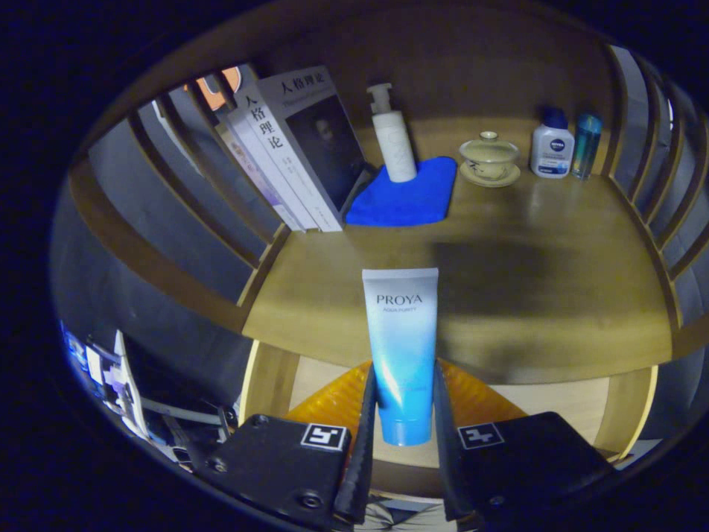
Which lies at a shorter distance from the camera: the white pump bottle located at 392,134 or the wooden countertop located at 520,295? The wooden countertop.
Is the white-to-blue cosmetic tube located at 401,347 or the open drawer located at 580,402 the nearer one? The white-to-blue cosmetic tube.
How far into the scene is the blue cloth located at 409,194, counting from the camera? Approximately 309 millimetres.
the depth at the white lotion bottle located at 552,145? Approximately 198 millimetres.
